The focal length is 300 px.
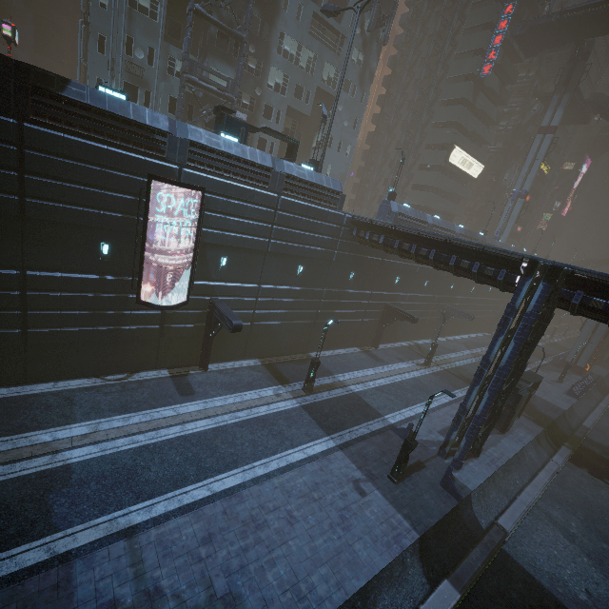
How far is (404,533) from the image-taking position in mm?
12766

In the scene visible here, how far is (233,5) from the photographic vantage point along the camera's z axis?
80.6 ft

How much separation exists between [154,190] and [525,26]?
180ft

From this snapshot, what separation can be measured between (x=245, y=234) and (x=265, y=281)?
3.65 meters

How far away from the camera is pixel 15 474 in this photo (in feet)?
36.4

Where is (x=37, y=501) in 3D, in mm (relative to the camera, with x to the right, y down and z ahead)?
(-9142, 6763, 10430)

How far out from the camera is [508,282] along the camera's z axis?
50.9ft

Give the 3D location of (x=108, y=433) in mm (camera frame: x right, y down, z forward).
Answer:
(-8800, 5802, 13703)

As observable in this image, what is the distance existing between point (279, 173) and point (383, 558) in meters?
19.8

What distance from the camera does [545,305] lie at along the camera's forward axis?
15.0 metres

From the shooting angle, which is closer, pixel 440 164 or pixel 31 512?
pixel 31 512

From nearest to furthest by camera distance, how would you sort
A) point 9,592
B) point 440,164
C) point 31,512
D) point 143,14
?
point 9,592, point 31,512, point 143,14, point 440,164

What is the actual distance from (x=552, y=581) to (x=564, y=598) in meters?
0.59

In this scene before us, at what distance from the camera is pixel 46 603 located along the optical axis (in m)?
8.19

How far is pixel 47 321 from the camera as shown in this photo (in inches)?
573

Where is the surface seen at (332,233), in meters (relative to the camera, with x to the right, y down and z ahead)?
(2.11, -5.32, 22.86)

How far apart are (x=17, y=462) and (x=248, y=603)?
32.6ft

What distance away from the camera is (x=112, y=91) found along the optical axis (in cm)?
1427

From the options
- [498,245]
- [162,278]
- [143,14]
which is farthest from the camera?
[498,245]

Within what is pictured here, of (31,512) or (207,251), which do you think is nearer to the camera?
(31,512)

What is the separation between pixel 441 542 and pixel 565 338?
70.2 meters

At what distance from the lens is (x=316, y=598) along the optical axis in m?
9.84

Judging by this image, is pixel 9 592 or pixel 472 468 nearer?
pixel 9 592
